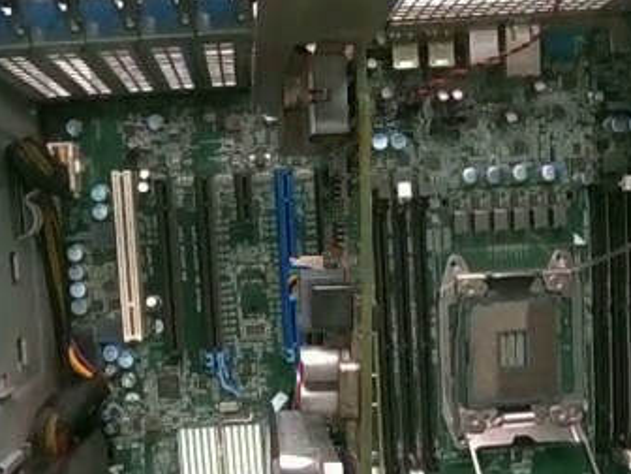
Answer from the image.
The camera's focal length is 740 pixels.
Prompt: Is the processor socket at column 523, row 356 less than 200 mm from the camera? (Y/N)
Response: N

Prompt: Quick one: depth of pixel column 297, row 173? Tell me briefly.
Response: 387 mm from the camera.

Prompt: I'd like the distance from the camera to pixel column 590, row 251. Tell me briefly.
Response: Looks like 403 mm.

